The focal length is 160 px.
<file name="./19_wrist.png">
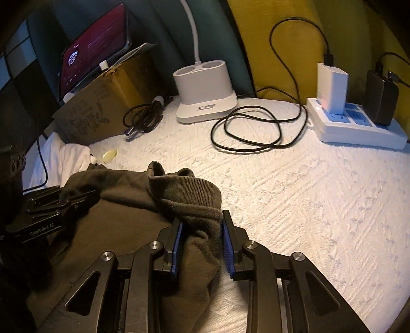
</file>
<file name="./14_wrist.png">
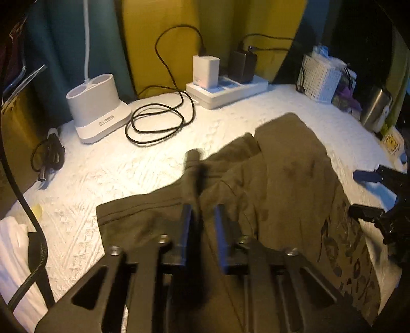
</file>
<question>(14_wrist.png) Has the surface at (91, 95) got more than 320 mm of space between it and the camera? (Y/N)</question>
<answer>N</answer>
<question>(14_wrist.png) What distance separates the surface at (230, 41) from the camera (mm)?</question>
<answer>Maybe 241 mm.</answer>
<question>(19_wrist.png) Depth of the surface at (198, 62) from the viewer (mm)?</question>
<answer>Looks like 218 mm.</answer>
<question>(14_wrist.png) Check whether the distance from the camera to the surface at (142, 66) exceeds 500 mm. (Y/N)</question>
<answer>N</answer>
